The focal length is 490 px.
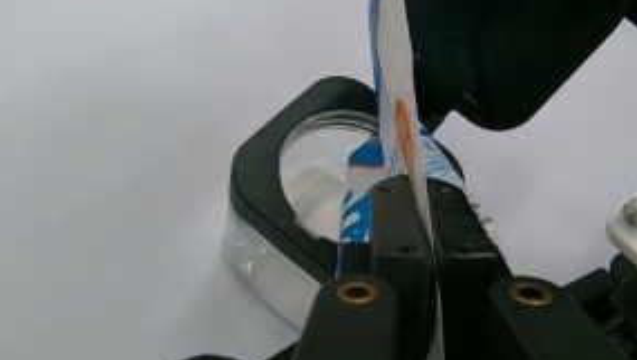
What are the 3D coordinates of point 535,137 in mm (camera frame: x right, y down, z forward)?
(147, -29, 317)

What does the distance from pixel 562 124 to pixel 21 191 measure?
0.324 meters

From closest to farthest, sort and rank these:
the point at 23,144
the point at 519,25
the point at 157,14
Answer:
the point at 519,25 → the point at 23,144 → the point at 157,14

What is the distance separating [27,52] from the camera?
0.878 ft

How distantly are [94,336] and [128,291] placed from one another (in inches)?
0.87

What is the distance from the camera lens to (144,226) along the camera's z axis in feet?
0.770

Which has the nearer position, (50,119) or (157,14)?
(50,119)

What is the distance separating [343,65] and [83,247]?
179mm

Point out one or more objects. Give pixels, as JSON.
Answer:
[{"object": "lidded container", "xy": [331, 180]}]

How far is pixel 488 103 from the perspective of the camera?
0.596 ft

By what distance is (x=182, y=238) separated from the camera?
0.773ft

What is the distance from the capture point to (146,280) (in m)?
0.223

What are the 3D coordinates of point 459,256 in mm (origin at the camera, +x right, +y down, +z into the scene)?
(24, 13, 81)

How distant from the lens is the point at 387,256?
0.081 metres

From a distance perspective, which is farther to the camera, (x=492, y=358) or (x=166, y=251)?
(x=166, y=251)

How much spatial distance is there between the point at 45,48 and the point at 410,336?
26.5 cm

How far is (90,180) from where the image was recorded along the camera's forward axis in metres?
0.241

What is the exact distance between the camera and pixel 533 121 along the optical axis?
1.065 ft
